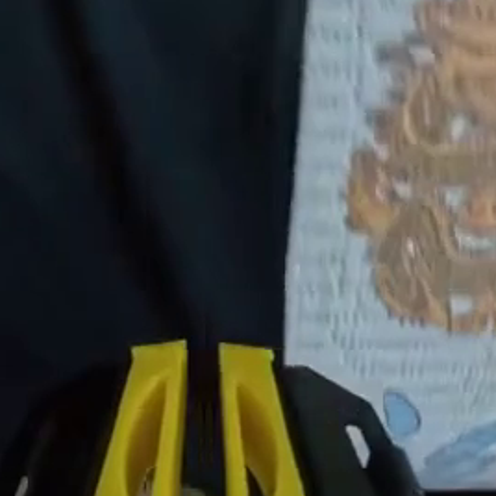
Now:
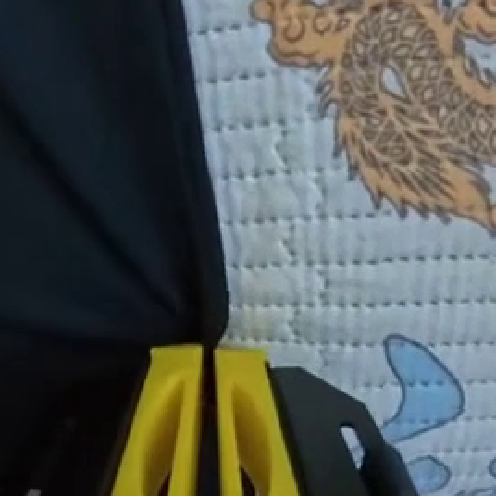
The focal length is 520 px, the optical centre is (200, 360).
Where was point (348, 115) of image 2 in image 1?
[382, 264]
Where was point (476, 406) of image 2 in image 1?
[427, 426]
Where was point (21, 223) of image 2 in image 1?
[155, 303]
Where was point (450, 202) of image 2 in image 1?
[428, 316]
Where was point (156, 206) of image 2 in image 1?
[256, 304]
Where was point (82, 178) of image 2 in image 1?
[209, 281]
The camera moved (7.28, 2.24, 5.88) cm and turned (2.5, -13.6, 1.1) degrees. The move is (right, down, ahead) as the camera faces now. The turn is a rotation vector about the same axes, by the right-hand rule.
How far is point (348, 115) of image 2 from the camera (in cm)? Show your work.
Match in image 1: (382, 264)
Lens distortion: too large to triangulate
Estimated depth: about 9.9 cm
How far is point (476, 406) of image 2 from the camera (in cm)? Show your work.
Match in image 1: (427, 426)
Lens distortion: too large to triangulate
Estimated depth: about 12.2 cm
